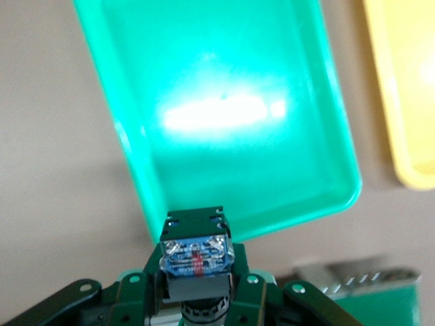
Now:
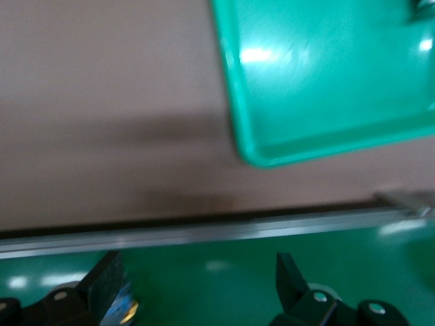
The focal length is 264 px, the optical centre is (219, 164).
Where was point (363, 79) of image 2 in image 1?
[262, 170]
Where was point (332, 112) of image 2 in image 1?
[239, 200]
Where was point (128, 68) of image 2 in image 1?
[59, 180]
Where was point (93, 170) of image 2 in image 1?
[34, 268]
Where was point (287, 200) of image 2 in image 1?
hidden
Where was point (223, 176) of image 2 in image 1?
hidden
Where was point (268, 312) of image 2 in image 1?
out of view
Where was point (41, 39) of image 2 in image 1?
out of view
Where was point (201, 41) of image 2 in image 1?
[117, 154]
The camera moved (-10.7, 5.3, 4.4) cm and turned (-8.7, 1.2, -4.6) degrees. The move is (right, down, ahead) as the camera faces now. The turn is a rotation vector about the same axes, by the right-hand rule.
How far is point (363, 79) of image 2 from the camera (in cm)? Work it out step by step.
Match in image 1: (262, 170)
Lens distortion: small
With the camera's turn undone = (262, 170) rotated by (8.7, -1.2, 4.6) degrees = (258, 133)
Disparity in x = 258 - 363 = -105 px
Pixels from centre = 258 - 219 = 39 px
Depth = (focal length * move right - pixels from centre * move ahead) / disparity = (264 * (-10.7) - 39 * 4.4) / (-105) = (-2824.8 - 171.6) / (-105) = -2996.4 / (-105) = 28.5 cm
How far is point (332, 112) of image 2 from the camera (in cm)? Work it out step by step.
Match in image 1: (239, 200)
Lens distortion: small
With the camera's turn undone = (239, 200) rotated by (8.7, -1.2, 4.6) degrees = (232, 161)
Disparity in x = 232 - 332 = -100 px
Pixels from centre = 232 - 219 = 13 px
Depth = (focal length * move right - pixels from centre * move ahead) / disparity = (264 * (-10.7) - 13 * 4.4) / (-100) = (-2824.8 - 57.2) / (-100) = -2882 / (-100) = 28.8 cm
